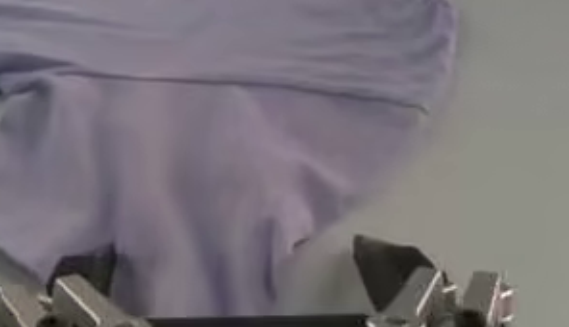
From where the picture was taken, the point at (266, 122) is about 32.6 centimetres away.
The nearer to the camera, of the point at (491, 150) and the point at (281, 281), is the point at (281, 281).
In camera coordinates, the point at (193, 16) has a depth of 42.0 centimetres.
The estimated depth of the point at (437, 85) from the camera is 36.1 centimetres.
